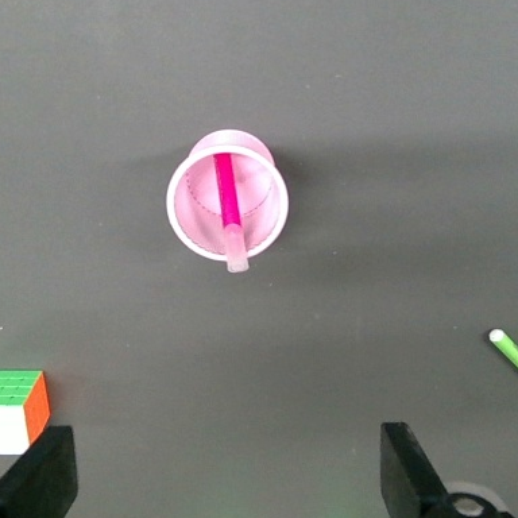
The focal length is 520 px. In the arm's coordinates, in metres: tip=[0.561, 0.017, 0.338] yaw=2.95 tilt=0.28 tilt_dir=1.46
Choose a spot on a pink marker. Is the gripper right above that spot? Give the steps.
Pink marker: pixel (234, 234)
Spot straight below the gripper: (240, 228)
Gap right in the picture ≈ -0.005 m
Gap up in the picture ≈ -0.003 m
Picture right, in the arm's axes = (cos(yaw), sin(yaw)) = (cos(2.95), sin(2.95)) = (-0.982, 0.190)
Picture up, in the arm's axes = (-sin(yaw), cos(yaw)) = (-0.190, -0.982)
Move = gap right × picture right + gap up × picture up = -0.005 × (-0.982, 0.190) + (-0.003) × (-0.190, -0.982) = (0.005, 0.002) m
Target = tip + move = (0.561, 0.017) + (0.005, 0.002) = (0.566, 0.019) m
Length of the move = √(0.005² + 0.002²) = 0.005 m
Lined up (within 0.02 m)? 0.005 < 0.02, so yes
